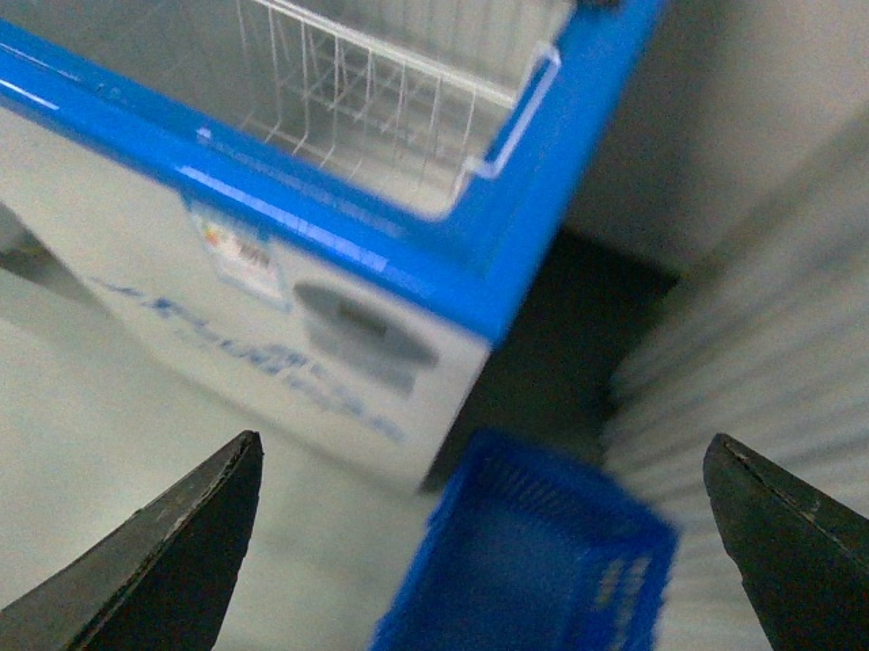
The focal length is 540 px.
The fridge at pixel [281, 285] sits 210mm from the gripper's fingertips.
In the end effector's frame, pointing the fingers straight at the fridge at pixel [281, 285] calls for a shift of 89mm left and 52mm down.
